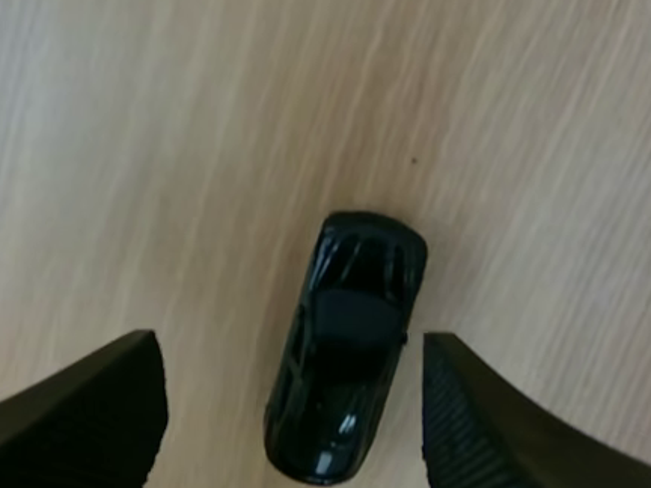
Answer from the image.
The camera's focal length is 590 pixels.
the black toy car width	0.027 meters.
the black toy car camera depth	0.136 meters.
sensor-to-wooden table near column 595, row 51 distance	0.144 meters.
